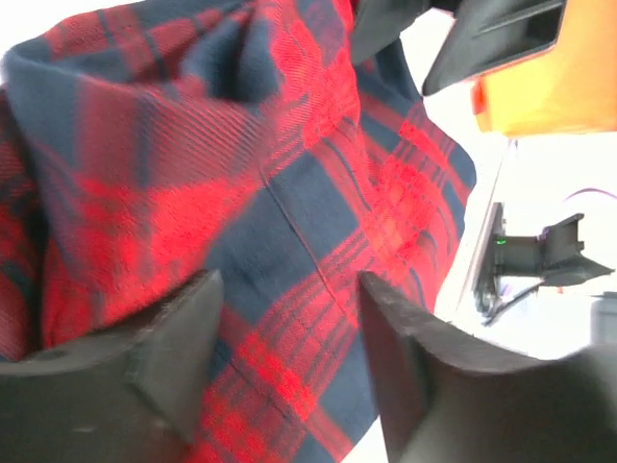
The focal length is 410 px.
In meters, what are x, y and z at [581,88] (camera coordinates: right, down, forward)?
(0.307, -0.161, 0.460)

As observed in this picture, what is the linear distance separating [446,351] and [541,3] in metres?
0.211

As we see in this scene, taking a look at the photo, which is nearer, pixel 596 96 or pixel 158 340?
pixel 158 340

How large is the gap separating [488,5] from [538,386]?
20.9cm

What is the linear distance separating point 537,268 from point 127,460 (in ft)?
2.004

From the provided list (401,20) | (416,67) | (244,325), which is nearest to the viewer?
(244,325)

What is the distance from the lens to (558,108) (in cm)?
48.8

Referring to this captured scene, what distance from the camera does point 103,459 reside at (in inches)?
3.16

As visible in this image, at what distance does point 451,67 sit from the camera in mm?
207

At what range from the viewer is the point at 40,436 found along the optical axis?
6.2cm

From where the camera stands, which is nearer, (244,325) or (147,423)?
(147,423)

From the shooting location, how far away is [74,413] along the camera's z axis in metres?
0.070

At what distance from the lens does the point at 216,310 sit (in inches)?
5.44

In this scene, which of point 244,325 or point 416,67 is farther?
point 416,67

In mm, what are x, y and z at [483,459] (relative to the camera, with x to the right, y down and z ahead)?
(29, 38, 68)

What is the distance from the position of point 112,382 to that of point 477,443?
7.0cm

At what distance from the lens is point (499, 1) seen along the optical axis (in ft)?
0.666

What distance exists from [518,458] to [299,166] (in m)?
0.135

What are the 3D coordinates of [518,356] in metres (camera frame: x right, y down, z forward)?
(0.037, 0.022, 0.071)

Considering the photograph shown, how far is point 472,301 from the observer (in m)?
0.523

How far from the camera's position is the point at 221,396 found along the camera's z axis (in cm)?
14.2

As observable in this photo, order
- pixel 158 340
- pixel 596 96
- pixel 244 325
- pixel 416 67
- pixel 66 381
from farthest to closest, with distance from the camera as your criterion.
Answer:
pixel 596 96 > pixel 416 67 > pixel 244 325 > pixel 158 340 > pixel 66 381

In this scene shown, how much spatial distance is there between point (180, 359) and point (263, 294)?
52mm
